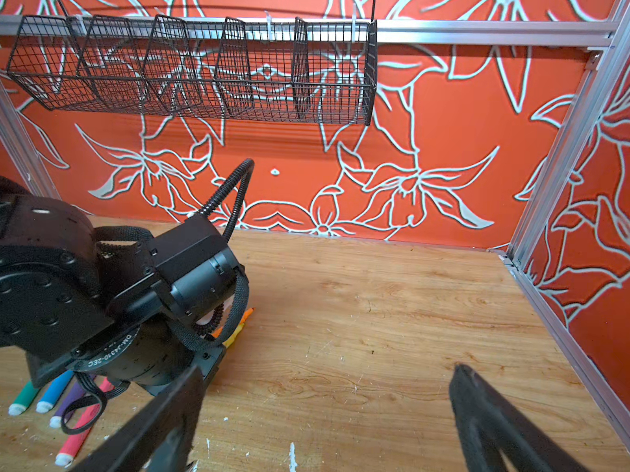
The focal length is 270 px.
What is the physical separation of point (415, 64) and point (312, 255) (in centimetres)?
39.7

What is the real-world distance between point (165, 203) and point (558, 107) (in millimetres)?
884

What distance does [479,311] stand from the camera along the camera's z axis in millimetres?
447

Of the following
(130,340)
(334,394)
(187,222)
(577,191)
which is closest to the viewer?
(130,340)

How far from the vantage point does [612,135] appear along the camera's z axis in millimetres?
403

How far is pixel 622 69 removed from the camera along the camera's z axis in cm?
39.1

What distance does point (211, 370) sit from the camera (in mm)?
281

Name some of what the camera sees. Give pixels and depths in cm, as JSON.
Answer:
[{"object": "back wall", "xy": [448, 184], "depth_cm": 56.2}]

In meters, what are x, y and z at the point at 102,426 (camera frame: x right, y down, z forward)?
(-0.247, 0.207, 0.326)

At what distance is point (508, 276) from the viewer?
20.43 inches

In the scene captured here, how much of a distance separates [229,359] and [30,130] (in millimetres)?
747

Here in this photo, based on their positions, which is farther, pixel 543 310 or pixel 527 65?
pixel 543 310

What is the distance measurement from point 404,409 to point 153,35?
0.686 metres

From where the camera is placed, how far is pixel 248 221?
696 mm

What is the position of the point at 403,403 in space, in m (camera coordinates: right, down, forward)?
(0.113, 0.198, 0.334)

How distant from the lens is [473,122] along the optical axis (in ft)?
1.621

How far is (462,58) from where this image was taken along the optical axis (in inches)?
17.52

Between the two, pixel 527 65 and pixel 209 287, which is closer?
pixel 209 287
